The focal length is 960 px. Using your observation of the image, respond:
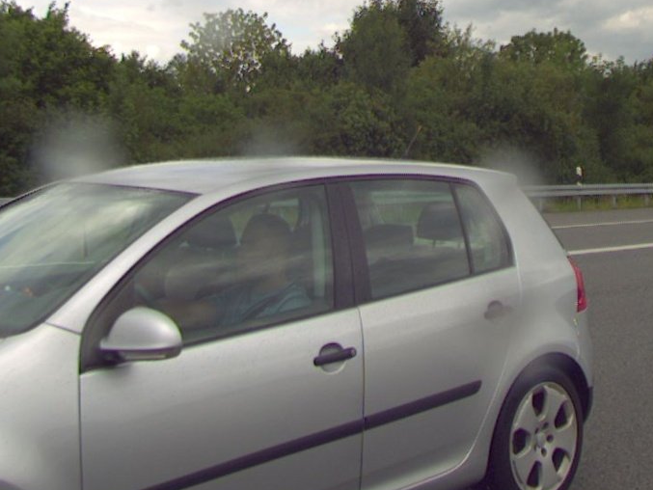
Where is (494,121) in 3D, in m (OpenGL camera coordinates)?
(7.17, 5.11, -40.59)

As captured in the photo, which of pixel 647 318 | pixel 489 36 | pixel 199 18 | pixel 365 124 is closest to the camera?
pixel 647 318

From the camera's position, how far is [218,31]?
53.3 m

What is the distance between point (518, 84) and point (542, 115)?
174 cm

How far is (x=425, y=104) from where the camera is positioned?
4076cm

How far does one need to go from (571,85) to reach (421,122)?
11.4 meters

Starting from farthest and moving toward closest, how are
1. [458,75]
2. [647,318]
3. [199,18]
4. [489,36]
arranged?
[199,18] → [458,75] → [489,36] → [647,318]

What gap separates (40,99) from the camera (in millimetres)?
31394

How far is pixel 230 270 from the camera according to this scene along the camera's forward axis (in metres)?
4.61

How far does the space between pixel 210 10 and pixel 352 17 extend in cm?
1997

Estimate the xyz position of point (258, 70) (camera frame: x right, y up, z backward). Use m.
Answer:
(-3.85, 9.42, -53.20)

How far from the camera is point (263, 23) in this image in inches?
2144

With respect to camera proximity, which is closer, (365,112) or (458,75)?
(365,112)

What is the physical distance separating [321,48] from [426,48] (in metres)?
6.20

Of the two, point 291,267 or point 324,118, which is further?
point 324,118

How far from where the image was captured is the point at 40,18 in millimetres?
31433

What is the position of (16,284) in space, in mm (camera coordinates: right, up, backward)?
(-1292, -153, -4009)

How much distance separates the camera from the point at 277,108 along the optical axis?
37.5 meters

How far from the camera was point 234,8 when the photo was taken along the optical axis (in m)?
55.6

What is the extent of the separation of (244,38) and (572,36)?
2214 centimetres

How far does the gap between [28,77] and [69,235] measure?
28.3 meters

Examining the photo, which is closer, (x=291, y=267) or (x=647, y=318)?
(x=291, y=267)

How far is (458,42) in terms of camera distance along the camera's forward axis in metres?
44.0
